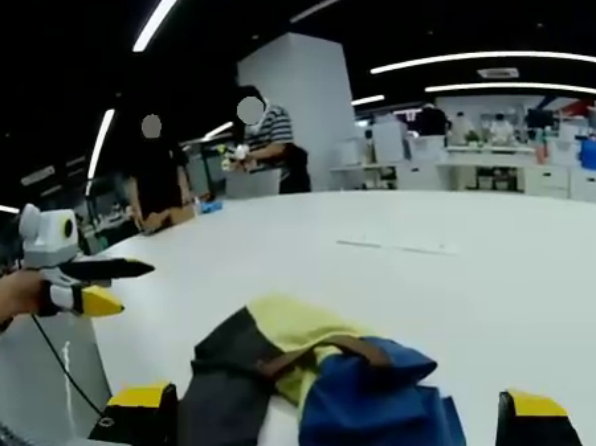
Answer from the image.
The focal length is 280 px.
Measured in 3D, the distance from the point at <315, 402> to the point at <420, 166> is 2452 mm.
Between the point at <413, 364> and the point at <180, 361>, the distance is 309 mm.
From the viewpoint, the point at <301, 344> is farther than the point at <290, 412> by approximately 39 mm.
